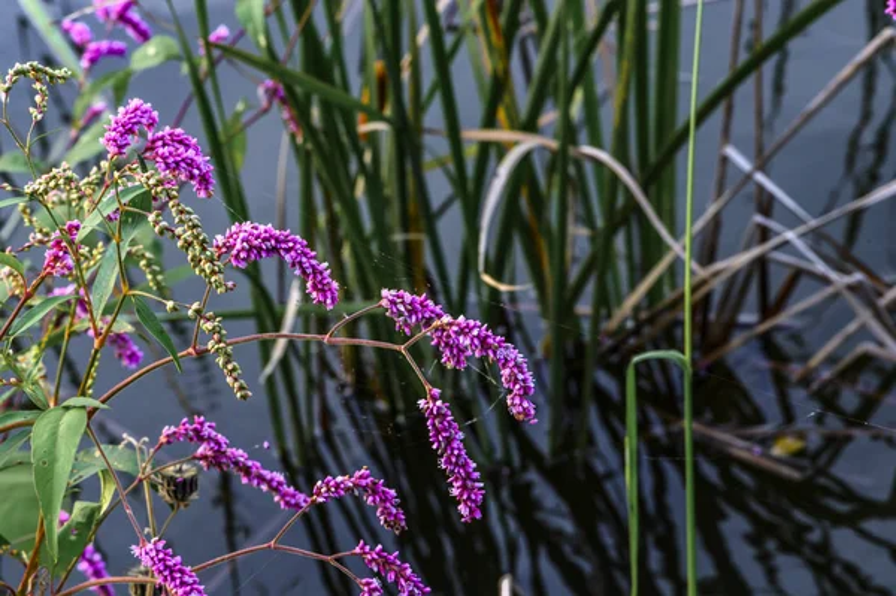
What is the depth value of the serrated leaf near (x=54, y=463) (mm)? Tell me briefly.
In camera coordinates, the serrated leaf near (x=54, y=463) has a depth of 678 mm.
